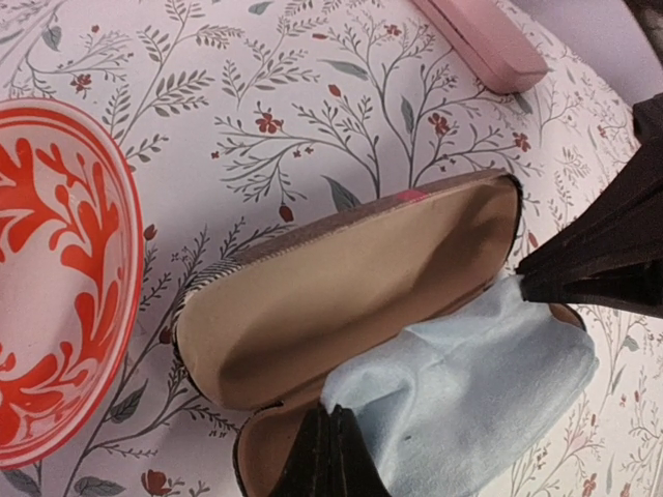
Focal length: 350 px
(1) How far back from the lens is the spot at pixel (367, 109)?
(a) 0.11 m (b) 0.06 m (c) 0.19 m
Solution: c
(2) quick check: the spot at pixel (193, 37) or the spot at pixel (419, 355) closer to cam?
(a) the spot at pixel (419, 355) (b) the spot at pixel (193, 37)
Solution: a
(3) is the spot at pixel (318, 379) more distant from the lens than the spot at pixel (469, 273)
(a) No (b) Yes
Solution: a
(4) Give the depth of the spot at pixel (518, 409) relative to the camera.
(a) 0.04 m (b) 0.11 m (c) 0.07 m (d) 0.17 m
Solution: b
(5) Tell me how far it is between the spot at pixel (193, 37) and the spot at pixel (419, 355).
(a) 0.13 m (b) 0.21 m
Solution: b
(6) the camera and the spot at pixel (366, 239) more than 0.2 m apart?
(a) Yes (b) No
Solution: b
